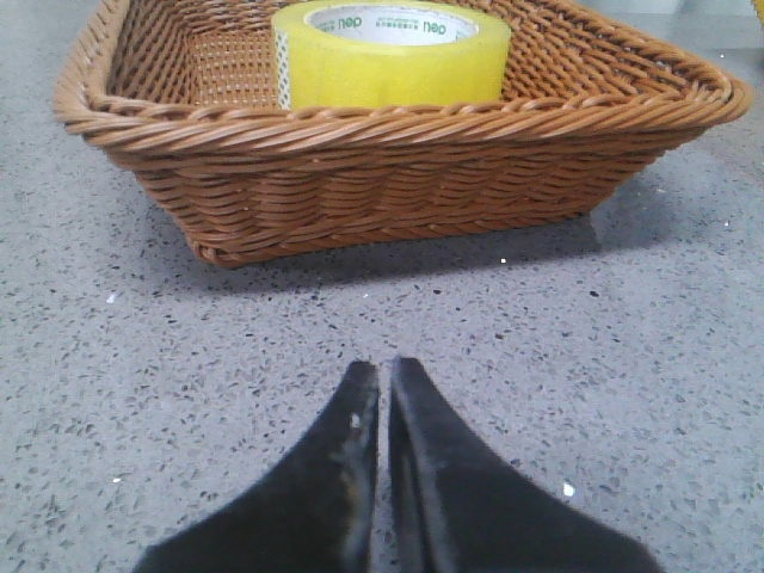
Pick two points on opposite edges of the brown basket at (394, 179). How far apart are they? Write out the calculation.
True size ≈ 19.9 cm
Edge pixels: (73, 133), (701, 133)
Size in the image = 701 - 73 = 628 px
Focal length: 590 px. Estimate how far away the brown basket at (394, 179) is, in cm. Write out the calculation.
Depth = focal length · true size / size in the image = 590 · 19.9 / 628 = 18.7 cm
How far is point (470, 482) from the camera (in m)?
0.069
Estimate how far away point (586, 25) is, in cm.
29.7
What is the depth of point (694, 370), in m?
0.189
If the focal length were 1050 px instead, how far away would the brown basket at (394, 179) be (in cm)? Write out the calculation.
Depth = focal length · true size / size in the image = 1050 · 19.9 / 628 = 33.3 cm
